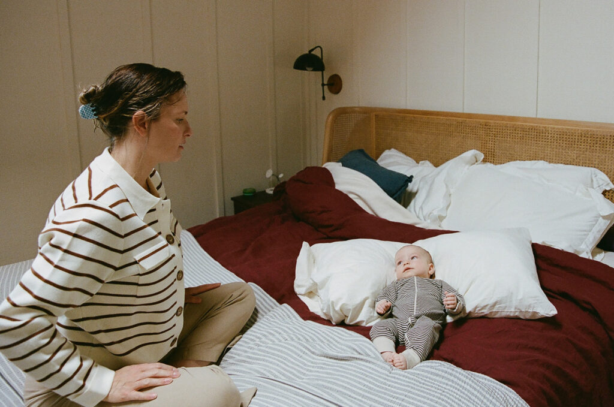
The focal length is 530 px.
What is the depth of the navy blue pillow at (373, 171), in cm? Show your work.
Opposite edges: (348, 152), (406, 191)
True span: about 33.1 cm
Apparent span = sqrt((406 - 348)^2 + (191 - 152)^2) = 70 px
Depth = focal length * true span / apparent span = 530 * 33.1 / 70 = 250.6 cm
